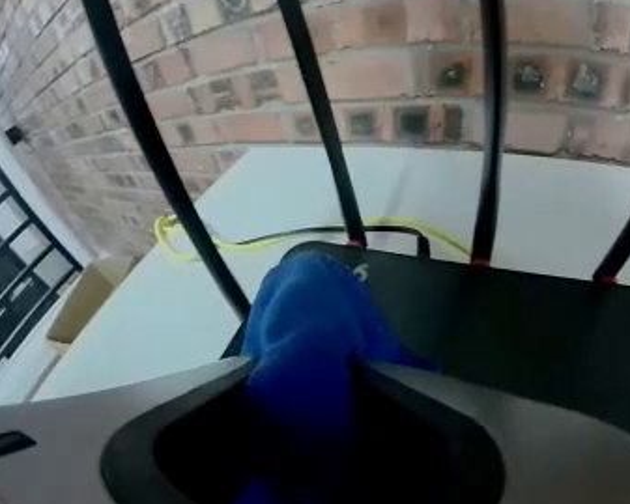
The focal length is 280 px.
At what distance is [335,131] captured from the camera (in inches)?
5.73

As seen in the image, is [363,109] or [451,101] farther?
[363,109]

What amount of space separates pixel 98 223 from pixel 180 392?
151.2 cm

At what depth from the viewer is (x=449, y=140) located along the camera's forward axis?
0.31 meters

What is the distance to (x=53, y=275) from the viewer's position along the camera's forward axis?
4.001 ft

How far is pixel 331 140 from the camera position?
14.8 centimetres

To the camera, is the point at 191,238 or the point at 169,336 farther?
the point at 169,336

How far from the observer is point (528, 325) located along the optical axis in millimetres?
124

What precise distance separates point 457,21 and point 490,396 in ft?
1.02

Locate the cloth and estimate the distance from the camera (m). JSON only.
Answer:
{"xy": [313, 338], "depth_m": 0.095}

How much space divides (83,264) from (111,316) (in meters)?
1.41

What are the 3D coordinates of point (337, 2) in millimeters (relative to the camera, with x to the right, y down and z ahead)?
(25, -266, 233)

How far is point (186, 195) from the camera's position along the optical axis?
123mm

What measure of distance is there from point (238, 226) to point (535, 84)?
13.98 inches

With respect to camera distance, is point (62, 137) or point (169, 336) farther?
point (62, 137)

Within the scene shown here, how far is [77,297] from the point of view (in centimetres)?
104.4

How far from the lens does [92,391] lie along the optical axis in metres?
0.20

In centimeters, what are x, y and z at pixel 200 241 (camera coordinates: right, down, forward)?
(-5.9, -0.5, 13.9)
